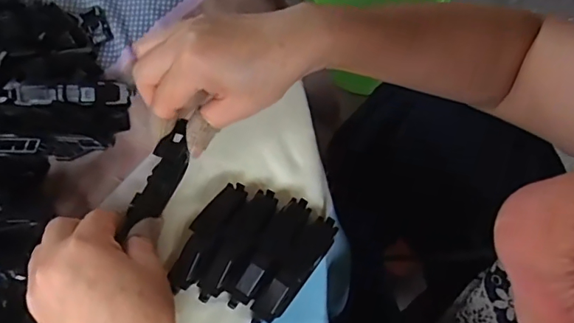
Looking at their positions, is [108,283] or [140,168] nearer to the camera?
[108,283]

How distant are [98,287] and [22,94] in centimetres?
17.3

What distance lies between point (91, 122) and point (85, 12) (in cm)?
12.7

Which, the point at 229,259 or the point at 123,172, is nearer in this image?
the point at 229,259

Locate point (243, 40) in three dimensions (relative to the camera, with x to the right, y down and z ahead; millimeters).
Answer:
(-27, -73, 297)

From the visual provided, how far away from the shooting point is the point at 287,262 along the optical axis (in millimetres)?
304

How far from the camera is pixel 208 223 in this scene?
31.4 cm

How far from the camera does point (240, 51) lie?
11.63 inches

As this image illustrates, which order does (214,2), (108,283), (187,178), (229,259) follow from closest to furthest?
(108,283) → (229,259) → (187,178) → (214,2)

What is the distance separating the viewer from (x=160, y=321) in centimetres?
25.2

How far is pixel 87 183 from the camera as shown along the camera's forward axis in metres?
0.347

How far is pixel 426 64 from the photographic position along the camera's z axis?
1.182ft

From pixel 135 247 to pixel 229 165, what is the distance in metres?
0.090

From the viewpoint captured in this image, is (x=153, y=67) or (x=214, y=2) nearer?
(x=153, y=67)

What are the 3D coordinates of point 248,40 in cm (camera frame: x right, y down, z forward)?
(-2.4, -7.4, 29.8)

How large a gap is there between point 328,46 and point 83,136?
181mm

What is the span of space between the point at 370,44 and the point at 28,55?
25.0 cm

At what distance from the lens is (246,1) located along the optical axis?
0.405m

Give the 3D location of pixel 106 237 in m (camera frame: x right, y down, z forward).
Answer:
(-0.099, 0.041, 0.269)

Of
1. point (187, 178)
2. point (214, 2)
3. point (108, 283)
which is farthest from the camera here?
point (214, 2)

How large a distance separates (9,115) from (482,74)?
0.342 m

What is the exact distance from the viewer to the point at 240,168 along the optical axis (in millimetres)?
351

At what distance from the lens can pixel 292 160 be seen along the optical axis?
0.352 metres
